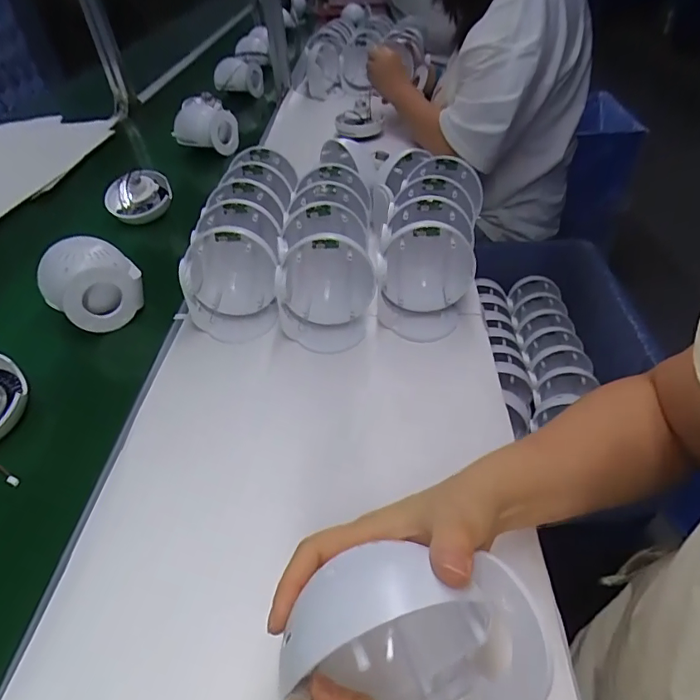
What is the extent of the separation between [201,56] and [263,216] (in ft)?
2.638

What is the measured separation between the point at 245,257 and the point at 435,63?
131.8 cm

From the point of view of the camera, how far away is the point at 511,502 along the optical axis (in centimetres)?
32.0

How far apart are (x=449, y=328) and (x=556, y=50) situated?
378 millimetres

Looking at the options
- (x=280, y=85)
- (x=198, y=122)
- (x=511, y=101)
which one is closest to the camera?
(x=511, y=101)

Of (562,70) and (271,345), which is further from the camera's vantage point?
(562,70)

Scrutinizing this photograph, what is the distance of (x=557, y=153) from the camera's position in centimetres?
86.1

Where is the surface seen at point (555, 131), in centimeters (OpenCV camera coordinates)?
(34.4, -36.7, 80.5)

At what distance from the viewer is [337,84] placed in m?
1.239

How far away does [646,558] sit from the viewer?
0.465 meters

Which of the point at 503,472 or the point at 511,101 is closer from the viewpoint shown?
the point at 503,472

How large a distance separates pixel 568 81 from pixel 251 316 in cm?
56.7

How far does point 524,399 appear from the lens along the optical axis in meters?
0.826

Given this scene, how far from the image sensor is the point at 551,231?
40.72 inches

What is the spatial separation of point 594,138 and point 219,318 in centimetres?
109.0

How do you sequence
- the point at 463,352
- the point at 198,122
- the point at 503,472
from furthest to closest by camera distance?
the point at 198,122
the point at 463,352
the point at 503,472

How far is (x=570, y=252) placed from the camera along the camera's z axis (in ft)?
3.161

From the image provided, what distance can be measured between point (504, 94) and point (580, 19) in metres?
0.148

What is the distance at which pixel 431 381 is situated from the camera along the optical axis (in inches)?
20.48

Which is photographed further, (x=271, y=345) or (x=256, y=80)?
(x=256, y=80)

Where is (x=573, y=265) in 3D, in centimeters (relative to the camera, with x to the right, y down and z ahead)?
(45.3, -17.1, 97.3)

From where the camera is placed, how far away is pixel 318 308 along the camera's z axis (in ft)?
1.901

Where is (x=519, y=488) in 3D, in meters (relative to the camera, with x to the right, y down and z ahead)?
(0.116, 0.094, 0.327)
